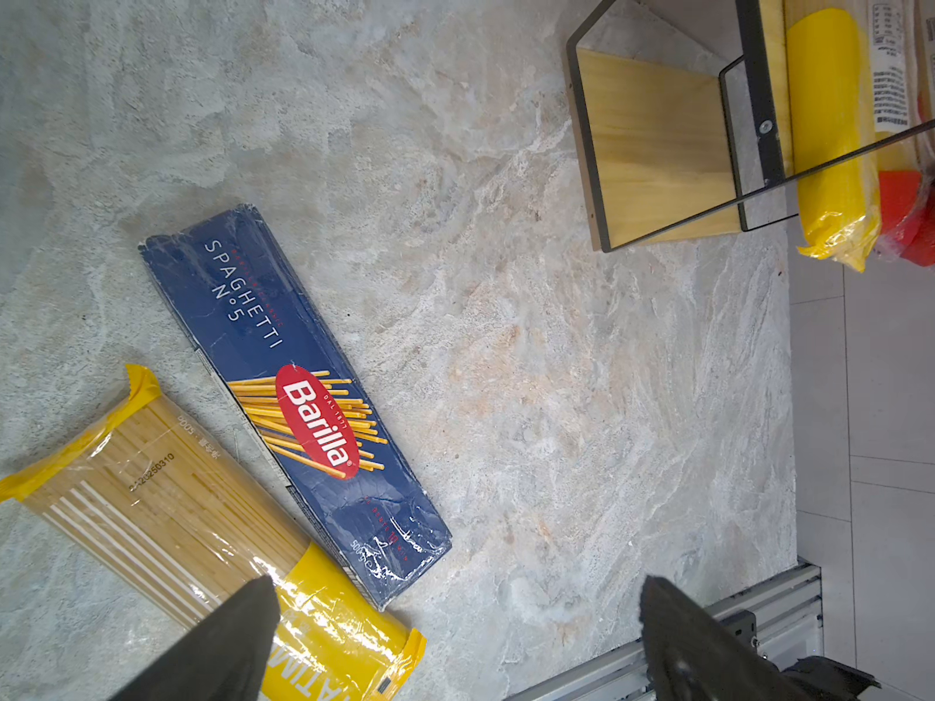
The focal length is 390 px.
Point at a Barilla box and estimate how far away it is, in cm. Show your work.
Location: (229, 285)
Edge pixels: (194, 225), (408, 585)
Size in the image = sqrt((408 - 194)**2 + (585 - 225)**2) = 419 px
Physical size ~ 27.0 cm
Depth = focal length * physical size / size in the image = 390 * 27.0 / 419 = 25.1 cm
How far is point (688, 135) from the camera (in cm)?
54.5
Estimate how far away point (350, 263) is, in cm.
31.6
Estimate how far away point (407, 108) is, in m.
0.346
